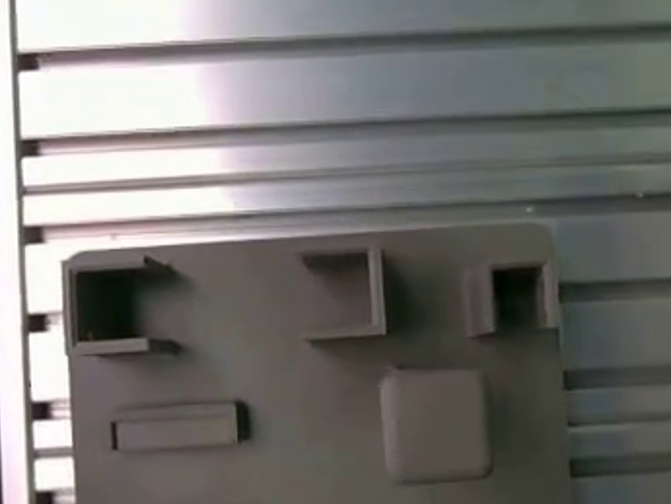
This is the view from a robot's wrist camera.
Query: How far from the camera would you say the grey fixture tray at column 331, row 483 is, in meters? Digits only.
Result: 0.331
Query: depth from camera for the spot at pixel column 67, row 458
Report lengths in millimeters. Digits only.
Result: 345
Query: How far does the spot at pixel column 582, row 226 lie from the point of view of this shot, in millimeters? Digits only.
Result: 349
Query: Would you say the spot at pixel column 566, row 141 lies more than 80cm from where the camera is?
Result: no
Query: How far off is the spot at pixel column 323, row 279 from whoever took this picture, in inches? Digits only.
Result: 13.5
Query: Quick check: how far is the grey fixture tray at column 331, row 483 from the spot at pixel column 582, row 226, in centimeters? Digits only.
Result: 16.2
